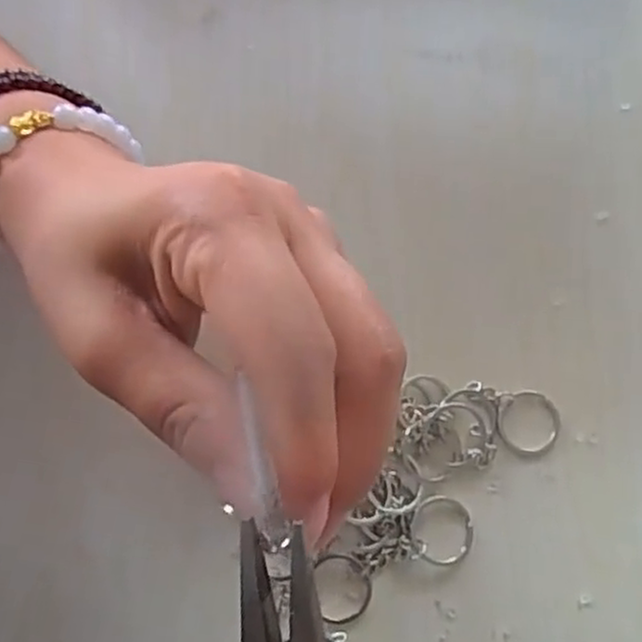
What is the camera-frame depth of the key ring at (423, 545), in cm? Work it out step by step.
Opposite edges: (442, 495), (442, 566)
Physical size parallel to the image plane ≈ 2.6 cm
Apparent size = 566 − 495 = 71 px
Focal length ≈ 740 px
Depth = focal length × physical size ÷ apparent size = 740 × 2.6 ÷ 71 = 27.1 cm
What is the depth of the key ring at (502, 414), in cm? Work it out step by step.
Opposite edges: (528, 389), (528, 457)
Physical size parallel to the image plane ≈ 2.6 cm
Apparent size = 457 − 389 = 68 px
Depth = focal length × physical size ÷ apparent size = 740 × 2.6 ÷ 68 = 28.3 cm
